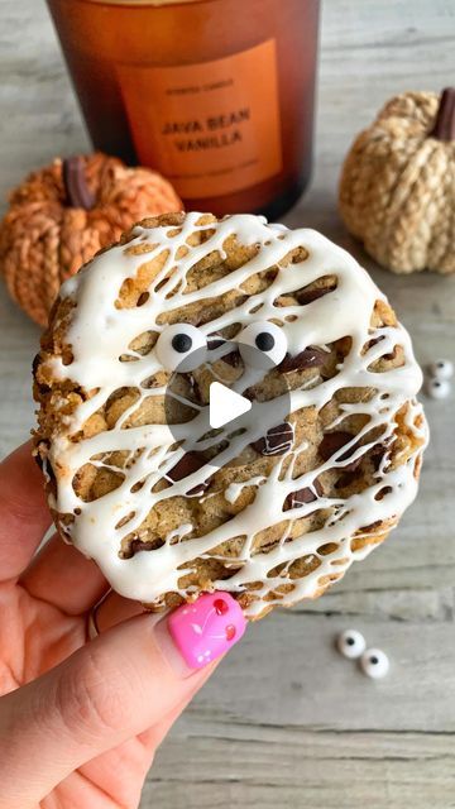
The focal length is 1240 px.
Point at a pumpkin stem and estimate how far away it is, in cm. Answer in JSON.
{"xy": [76, 183], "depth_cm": 42.1}
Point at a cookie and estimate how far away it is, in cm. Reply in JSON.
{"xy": [228, 474], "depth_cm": 28.8}
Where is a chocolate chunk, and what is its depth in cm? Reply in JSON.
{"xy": [303, 360], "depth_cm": 28.4}
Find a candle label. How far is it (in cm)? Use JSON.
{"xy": [207, 120], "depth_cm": 41.2}
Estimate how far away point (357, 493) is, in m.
0.29
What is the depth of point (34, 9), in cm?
57.3
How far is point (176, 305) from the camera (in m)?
0.29
